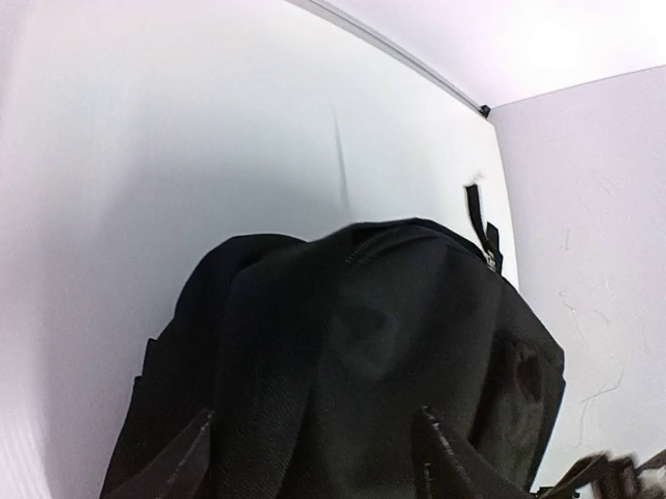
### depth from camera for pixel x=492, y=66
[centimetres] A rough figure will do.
49 cm

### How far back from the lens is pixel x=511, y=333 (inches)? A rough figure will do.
9 in

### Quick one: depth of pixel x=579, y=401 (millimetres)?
562 mm

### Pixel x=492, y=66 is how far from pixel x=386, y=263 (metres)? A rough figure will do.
0.52 m

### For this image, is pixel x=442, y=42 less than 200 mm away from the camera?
no

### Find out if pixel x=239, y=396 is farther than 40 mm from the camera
yes

